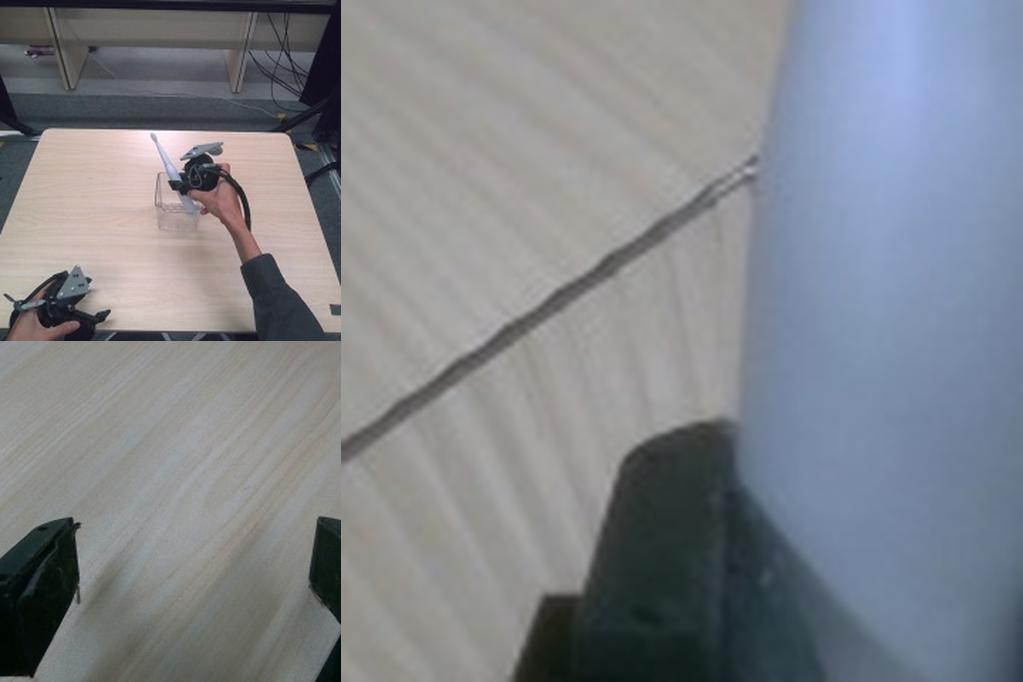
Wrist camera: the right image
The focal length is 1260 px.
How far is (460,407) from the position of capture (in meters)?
0.252

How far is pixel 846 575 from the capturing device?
0.085 m

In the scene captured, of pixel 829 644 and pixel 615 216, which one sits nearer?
pixel 829 644

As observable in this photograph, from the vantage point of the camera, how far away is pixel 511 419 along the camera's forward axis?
0.250 meters

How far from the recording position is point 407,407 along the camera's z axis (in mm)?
253

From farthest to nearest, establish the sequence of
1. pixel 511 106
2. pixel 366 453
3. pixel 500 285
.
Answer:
pixel 511 106
pixel 500 285
pixel 366 453

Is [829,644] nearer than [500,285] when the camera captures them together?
Yes

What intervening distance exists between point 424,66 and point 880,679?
251 millimetres

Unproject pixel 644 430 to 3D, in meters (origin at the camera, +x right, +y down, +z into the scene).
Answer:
(-0.007, 0.018, 0.246)

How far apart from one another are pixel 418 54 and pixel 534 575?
14.2cm

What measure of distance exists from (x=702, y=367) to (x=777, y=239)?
0.167 metres

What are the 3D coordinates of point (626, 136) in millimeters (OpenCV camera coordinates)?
(-12, -46, 290)

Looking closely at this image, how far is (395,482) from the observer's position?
0.799 ft

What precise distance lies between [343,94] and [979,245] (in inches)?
9.84

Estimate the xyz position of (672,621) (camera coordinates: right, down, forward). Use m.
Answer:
(0.000, 0.016, 0.073)

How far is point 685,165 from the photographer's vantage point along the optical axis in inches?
11.20

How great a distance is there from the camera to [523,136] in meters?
0.293

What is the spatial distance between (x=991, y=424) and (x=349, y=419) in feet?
0.627

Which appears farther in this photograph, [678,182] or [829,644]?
[678,182]

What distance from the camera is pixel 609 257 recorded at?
271 mm

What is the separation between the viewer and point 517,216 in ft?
0.918

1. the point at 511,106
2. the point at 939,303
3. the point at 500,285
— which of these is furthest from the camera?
the point at 511,106
